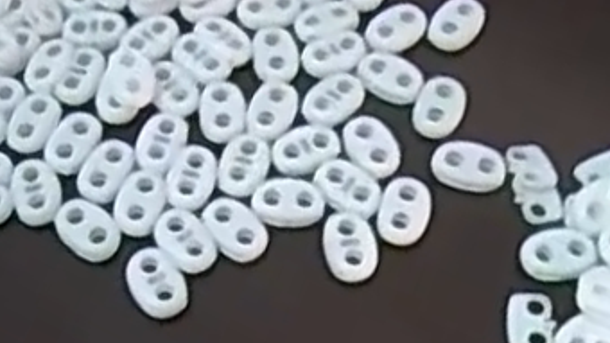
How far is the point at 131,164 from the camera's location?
35.3cm

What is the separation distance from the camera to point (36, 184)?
349mm

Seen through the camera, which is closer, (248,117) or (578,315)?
(578,315)

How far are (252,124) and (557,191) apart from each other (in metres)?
0.098

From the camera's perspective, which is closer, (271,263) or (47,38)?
(271,263)

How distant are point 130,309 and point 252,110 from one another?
3.09 inches

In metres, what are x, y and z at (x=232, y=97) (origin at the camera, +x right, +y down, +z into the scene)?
(-0.024, -0.024, 0.369)

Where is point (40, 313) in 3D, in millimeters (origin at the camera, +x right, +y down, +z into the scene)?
(-79, 43, 330)

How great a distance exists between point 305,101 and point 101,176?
72 mm

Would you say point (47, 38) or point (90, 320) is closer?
point (90, 320)

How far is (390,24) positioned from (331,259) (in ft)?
0.305

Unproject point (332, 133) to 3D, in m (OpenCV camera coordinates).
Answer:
(0.009, -0.012, 0.364)

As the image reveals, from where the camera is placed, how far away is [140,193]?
347 mm

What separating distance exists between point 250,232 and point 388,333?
51 mm

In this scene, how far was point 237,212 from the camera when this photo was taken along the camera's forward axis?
0.347m

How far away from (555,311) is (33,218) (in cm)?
16.0

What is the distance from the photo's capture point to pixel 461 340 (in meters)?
0.335

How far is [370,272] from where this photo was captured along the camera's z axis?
13.45 inches

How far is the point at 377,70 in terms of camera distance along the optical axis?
1.238 feet

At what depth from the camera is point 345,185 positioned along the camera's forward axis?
1.161 ft

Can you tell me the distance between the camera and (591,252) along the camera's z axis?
13.58 inches
